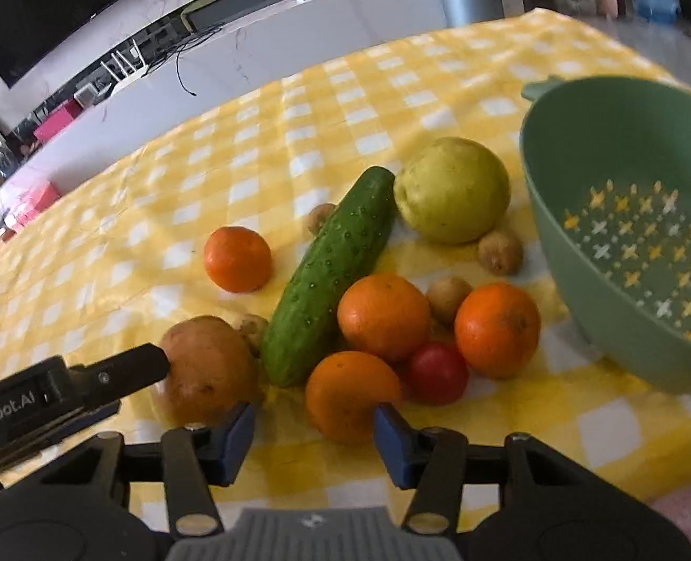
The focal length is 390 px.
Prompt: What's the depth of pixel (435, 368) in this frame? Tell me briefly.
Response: It's 6.9 inches away.

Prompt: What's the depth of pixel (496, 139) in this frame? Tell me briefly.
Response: It's 11.4 inches away.

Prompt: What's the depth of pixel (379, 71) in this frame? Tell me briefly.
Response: It's 16.6 inches away.

